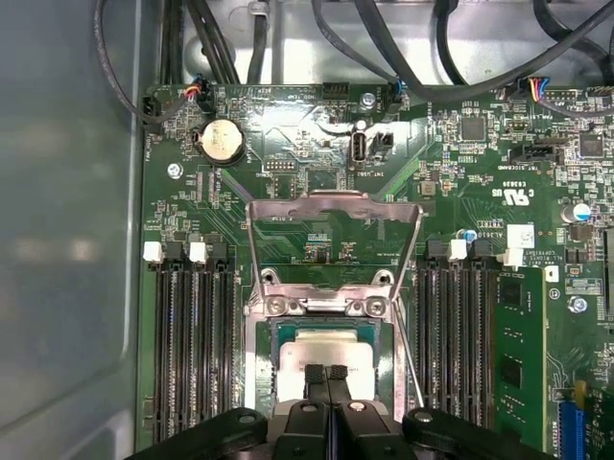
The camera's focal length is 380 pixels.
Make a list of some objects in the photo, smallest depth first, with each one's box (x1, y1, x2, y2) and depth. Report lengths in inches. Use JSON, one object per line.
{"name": "black cable", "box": [355, 0, 614, 103], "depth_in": 5.3}
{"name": "black cable", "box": [93, 0, 186, 125], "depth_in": 5.8}
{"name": "black cable", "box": [536, 99, 614, 118], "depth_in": 6.6}
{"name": "blue connector", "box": [558, 402, 585, 460], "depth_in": 6.8}
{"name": "black memory slot", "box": [460, 269, 473, 420], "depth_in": 7.0}
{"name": "black memory slot", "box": [469, 264, 484, 426], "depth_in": 7.0}
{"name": "black memory slot", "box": [179, 270, 193, 430], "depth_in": 7.0}
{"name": "black memory slot", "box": [438, 267, 453, 412], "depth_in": 7.0}
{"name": "black memory slot", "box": [416, 269, 429, 406], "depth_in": 7.0}
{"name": "black memory slot", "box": [427, 264, 440, 408], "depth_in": 7.1}
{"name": "black memory slot", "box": [154, 268, 171, 444], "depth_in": 7.1}
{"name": "black memory slot", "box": [195, 271, 214, 422], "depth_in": 7.1}
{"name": "black memory slot", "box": [218, 271, 234, 412], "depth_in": 7.1}
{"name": "green motherboard", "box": [136, 83, 614, 459], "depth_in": 7.2}
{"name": "black cable", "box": [434, 0, 467, 85], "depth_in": 7.7}
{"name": "black cable", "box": [195, 0, 241, 84], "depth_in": 7.8}
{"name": "black cable", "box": [186, 0, 228, 84], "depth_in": 7.9}
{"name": "black cable", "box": [247, 14, 268, 84], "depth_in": 8.0}

